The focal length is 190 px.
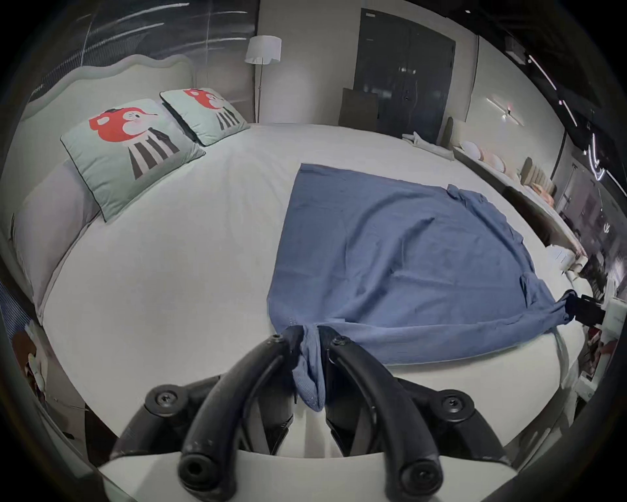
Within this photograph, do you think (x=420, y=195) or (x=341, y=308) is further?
(x=420, y=195)

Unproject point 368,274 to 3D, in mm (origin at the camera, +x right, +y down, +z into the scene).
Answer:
(66, 29, 218)

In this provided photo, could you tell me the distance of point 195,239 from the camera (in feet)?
0.80

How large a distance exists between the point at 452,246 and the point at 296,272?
270 millimetres

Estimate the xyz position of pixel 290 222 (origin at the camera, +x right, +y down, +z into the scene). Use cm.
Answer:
(-3.6, -4.2, 27.8)

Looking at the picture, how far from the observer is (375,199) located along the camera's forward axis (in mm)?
343

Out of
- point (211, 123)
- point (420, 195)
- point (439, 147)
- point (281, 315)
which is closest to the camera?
point (281, 315)

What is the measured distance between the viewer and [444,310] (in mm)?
185

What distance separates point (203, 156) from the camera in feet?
1.71

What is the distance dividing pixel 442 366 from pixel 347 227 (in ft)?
0.74

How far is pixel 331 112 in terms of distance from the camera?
2.12 metres

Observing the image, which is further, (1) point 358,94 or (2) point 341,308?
(1) point 358,94

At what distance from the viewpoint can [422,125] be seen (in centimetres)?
210.2

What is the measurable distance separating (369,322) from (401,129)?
306.4cm

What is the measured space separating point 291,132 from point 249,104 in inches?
71.71

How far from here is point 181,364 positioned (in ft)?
0.42

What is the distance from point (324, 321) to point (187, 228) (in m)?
0.26

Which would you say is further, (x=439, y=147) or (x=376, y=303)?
(x=439, y=147)

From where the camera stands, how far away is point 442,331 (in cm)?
13.9

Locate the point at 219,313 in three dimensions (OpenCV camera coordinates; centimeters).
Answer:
(-10.1, 6.7, 17.4)

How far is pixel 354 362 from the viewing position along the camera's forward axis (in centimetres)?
6.8

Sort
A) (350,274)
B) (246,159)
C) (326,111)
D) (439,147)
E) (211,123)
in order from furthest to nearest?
(326,111), (439,147), (211,123), (246,159), (350,274)

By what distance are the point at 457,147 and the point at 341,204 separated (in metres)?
3.02
